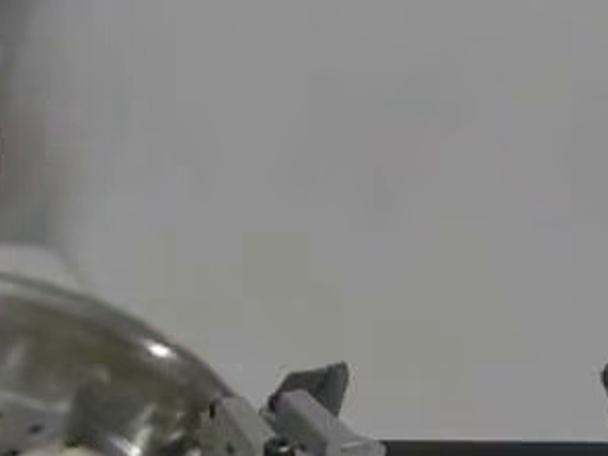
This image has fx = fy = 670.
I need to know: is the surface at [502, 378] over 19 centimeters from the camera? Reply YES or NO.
YES
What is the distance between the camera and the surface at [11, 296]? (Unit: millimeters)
It's roughly 424 millimeters from the lens.
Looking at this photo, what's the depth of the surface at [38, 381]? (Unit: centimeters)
Depth: 44.1 centimeters.
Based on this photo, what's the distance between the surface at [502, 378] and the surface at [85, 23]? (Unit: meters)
Estimated: 0.780 meters.
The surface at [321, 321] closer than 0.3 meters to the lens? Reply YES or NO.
NO
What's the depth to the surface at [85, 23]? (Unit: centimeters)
Approximately 98.5 centimeters.
